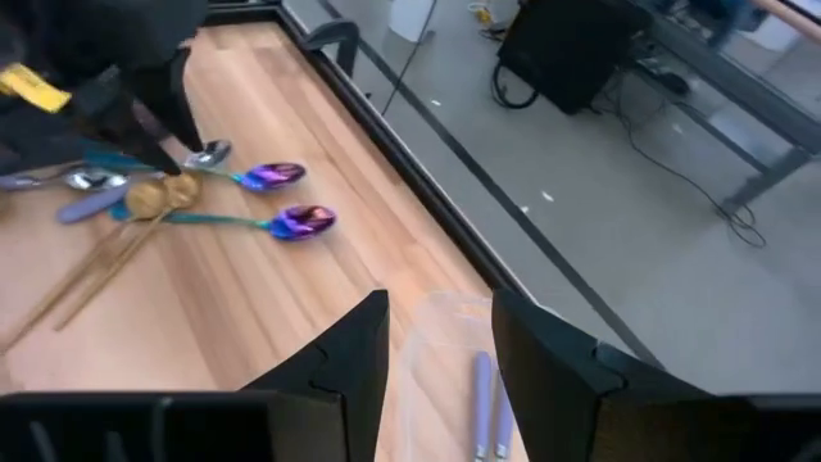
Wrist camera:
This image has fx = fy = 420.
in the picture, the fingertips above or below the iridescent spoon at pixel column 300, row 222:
below
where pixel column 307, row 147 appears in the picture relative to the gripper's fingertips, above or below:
above
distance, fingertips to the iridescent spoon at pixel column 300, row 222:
0.33 m
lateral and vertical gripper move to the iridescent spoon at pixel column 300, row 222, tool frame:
0.12 m to the left, 0.08 m down
